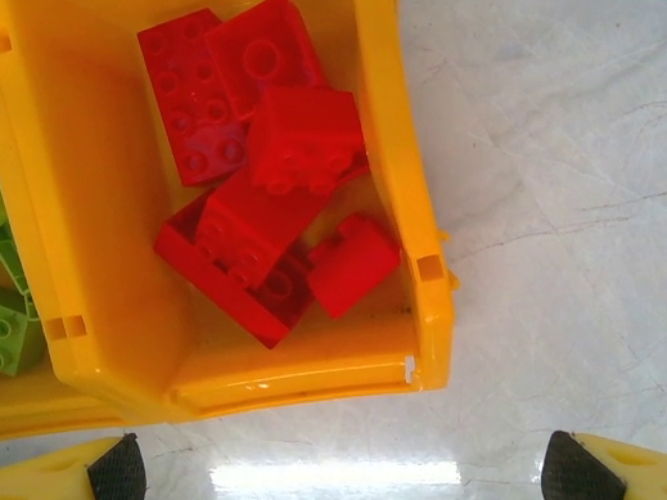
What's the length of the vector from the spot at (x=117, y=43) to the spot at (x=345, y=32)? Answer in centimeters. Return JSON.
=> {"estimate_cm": 9.1}
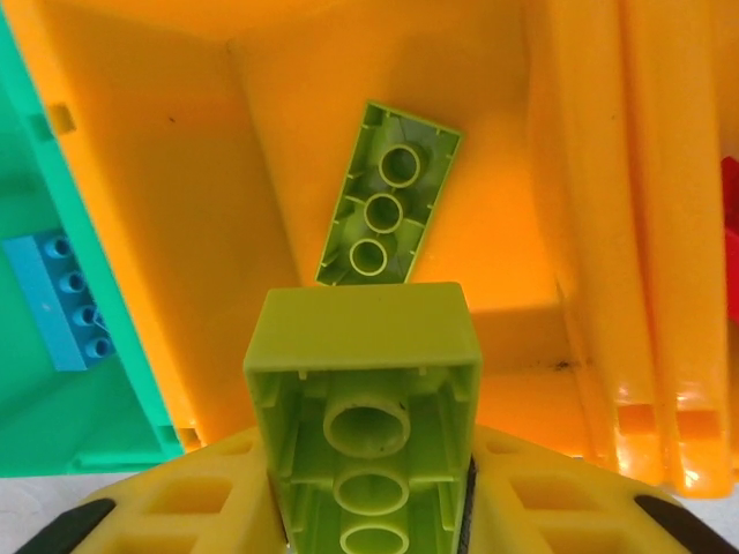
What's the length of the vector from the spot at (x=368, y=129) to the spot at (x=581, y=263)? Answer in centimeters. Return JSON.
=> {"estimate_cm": 9.1}
